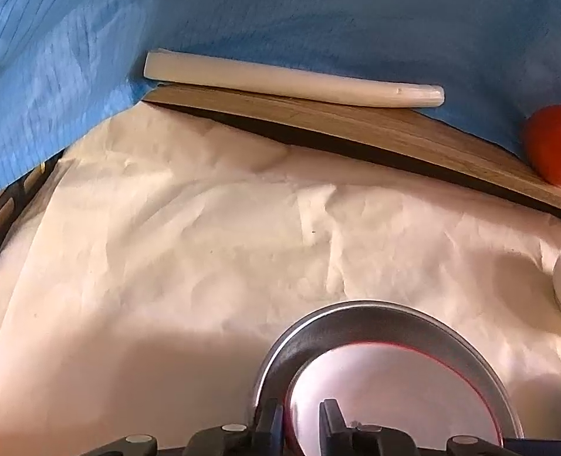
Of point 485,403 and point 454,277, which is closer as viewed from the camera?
point 485,403

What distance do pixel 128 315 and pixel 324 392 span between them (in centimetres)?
11.5

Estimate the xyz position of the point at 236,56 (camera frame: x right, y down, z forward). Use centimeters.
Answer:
(-3.3, -12.8, 30.6)

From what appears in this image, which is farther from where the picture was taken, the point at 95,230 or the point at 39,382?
the point at 95,230

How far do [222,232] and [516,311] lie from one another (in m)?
0.222

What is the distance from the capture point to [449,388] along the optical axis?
16.4 centimetres

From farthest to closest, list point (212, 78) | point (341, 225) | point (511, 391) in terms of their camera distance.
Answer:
point (341, 225) > point (212, 78) > point (511, 391)

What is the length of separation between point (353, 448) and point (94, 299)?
0.553 feet

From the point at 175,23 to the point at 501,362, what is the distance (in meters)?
0.311

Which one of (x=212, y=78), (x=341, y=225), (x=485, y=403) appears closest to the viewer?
(x=485, y=403)

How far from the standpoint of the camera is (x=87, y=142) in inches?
11.34

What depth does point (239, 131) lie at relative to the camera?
1.098ft

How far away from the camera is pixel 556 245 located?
369 mm

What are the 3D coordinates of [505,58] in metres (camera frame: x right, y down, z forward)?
(0.189, -0.154, 0.324)

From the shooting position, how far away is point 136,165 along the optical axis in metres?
0.306

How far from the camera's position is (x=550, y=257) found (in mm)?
356

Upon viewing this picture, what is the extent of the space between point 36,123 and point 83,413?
0.500ft

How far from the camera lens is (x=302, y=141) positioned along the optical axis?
1.150 feet

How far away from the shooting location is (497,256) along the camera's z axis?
33.5 cm

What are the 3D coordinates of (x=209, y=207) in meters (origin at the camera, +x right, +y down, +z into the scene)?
(-0.048, -0.014, 0.295)

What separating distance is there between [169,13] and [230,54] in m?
0.059

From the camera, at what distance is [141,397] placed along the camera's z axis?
18.0 centimetres

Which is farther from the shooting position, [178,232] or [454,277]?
[454,277]
